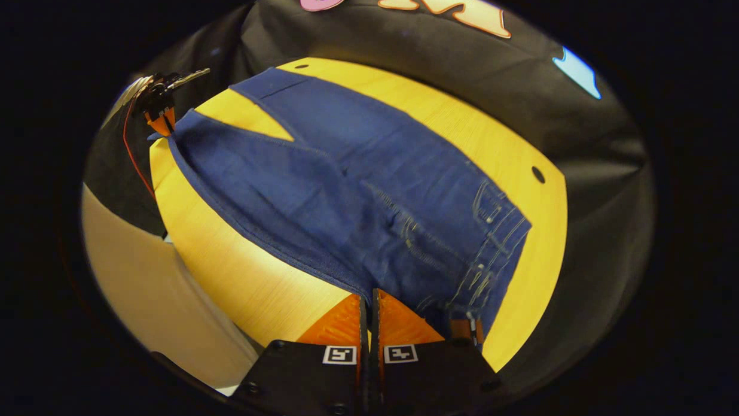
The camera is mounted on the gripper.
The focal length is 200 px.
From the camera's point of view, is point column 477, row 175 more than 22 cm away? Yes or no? Yes.
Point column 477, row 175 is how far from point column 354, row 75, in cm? 48 cm.
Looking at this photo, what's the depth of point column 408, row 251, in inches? 9 in.
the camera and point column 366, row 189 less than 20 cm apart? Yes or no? No.
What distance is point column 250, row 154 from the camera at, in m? 0.27 m.
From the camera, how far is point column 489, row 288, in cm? 20 cm.
